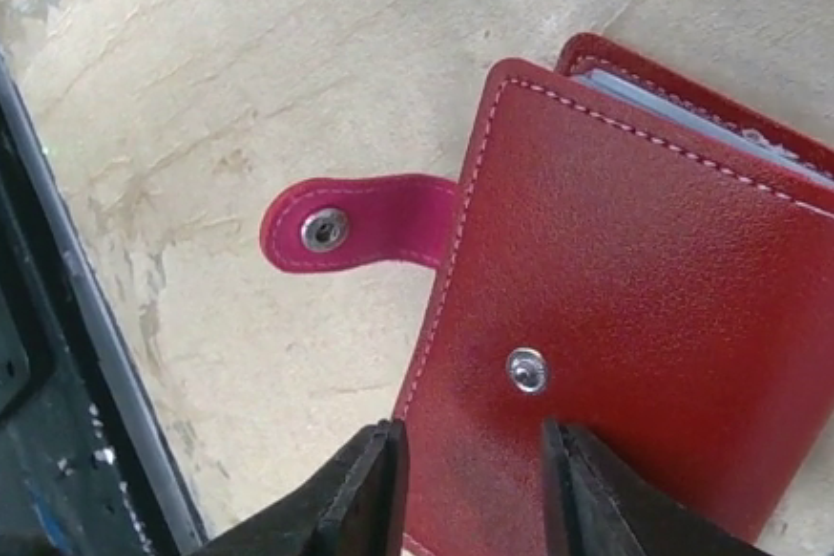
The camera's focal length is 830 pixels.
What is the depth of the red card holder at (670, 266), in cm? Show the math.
Real size ≈ 9.0 cm
Opposite edges: (490, 75), (761, 524)
Apparent size = √((761 − 490)² + (524 − 75)²) = 524 px
Distance = focal length × real size ÷ apparent size = 830 × 9.0 ÷ 524 = 14.3 cm
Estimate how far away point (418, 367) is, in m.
0.17
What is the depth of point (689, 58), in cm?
15.2
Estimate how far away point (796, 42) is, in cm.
14.1
